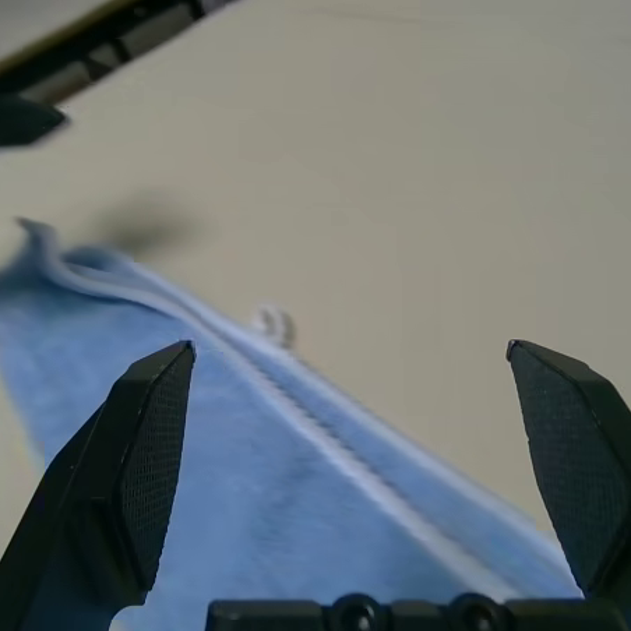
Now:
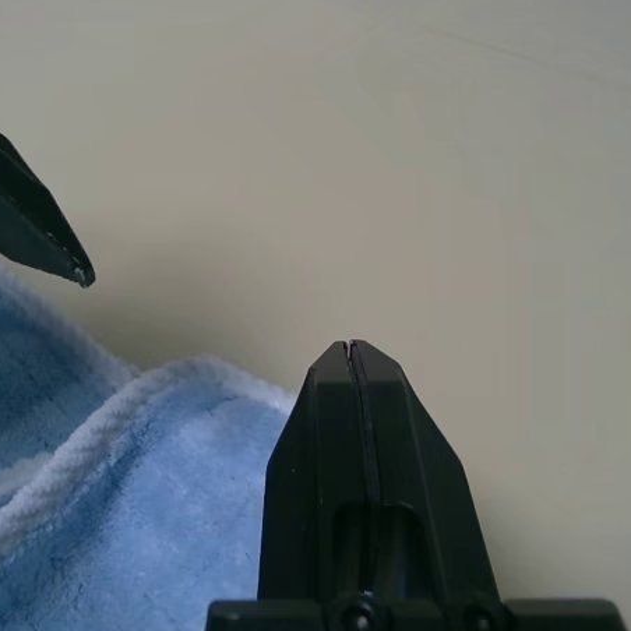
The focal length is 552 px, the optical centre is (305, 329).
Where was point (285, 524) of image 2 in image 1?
on the gripper
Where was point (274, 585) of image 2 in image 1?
on the gripper
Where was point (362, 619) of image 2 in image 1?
on the gripper
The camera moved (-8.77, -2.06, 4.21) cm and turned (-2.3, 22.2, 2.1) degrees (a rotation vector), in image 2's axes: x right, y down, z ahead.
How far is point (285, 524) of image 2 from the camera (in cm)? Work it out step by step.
Same point in image 1: it moves with the camera, so can't triangulate
Depth ≈ 8.0 cm
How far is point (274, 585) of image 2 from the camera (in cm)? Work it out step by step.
Same point in image 1: it moves with the camera, so can't triangulate
Depth ≈ 7.2 cm
